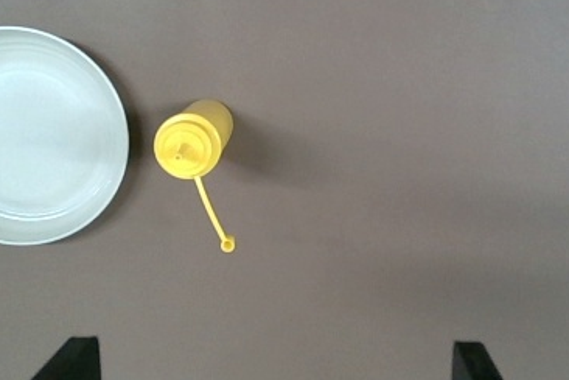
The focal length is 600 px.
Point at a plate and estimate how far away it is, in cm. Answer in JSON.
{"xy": [14, 123], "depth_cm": 55.2}
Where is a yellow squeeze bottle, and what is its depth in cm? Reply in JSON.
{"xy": [190, 139], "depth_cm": 41.8}
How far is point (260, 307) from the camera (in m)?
0.601
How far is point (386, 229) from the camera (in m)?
0.596
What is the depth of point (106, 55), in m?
0.553
